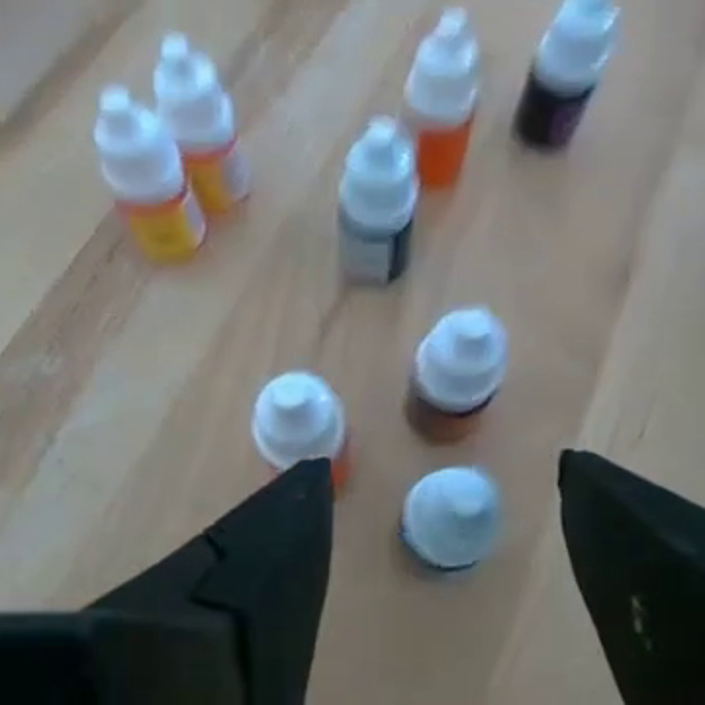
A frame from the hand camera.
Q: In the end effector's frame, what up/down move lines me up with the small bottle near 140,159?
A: Up: 4.9 cm
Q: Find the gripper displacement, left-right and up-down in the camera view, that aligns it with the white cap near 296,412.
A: Left: 2.5 cm, up: 0.8 cm
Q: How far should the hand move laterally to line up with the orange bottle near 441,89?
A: Right: 0.4 cm
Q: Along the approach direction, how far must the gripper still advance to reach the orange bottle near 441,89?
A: About 7.1 cm
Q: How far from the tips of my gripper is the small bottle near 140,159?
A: About 9.6 cm
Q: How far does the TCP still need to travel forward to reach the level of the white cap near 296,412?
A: About 0.6 cm
